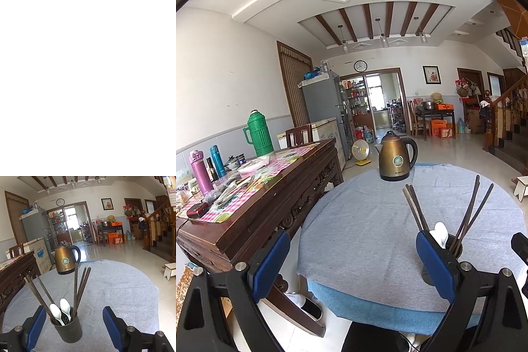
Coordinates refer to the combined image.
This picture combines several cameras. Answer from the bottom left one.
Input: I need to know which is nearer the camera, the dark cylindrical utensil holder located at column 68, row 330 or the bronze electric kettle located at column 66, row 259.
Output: dark cylindrical utensil holder
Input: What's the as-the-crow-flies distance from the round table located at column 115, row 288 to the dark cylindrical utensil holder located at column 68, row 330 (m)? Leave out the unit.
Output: 0.34
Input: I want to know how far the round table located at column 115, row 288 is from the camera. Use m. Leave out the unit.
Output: 0.52
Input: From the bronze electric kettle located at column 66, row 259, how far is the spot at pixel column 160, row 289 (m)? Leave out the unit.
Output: 1.35
